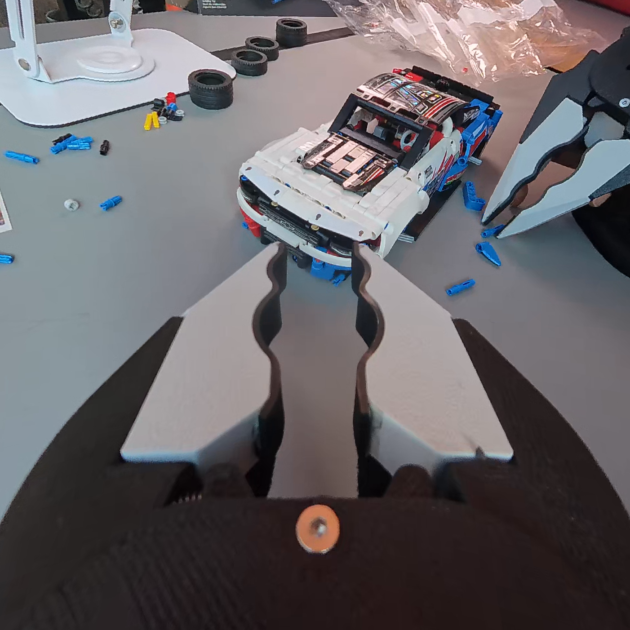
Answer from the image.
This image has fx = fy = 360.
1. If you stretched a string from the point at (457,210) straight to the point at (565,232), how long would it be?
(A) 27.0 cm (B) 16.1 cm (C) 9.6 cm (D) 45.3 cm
(C)
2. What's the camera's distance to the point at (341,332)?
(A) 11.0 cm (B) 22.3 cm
(B)
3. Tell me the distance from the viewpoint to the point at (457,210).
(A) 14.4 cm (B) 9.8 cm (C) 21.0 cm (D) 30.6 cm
(D)
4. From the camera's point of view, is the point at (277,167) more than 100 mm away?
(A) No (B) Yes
(B)
